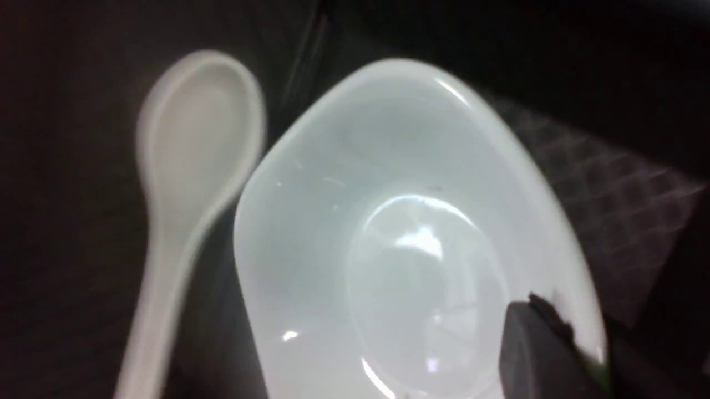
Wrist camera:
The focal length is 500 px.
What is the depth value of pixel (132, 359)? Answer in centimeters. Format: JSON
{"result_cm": 21.8}
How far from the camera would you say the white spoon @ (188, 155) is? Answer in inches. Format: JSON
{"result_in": 7.9}
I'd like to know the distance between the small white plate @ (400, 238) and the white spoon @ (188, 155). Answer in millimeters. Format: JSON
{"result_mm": 96}
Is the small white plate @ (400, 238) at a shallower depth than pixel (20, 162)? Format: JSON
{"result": true}
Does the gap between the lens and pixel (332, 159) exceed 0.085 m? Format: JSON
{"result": true}
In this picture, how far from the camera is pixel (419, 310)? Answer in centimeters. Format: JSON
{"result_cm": 15.9}
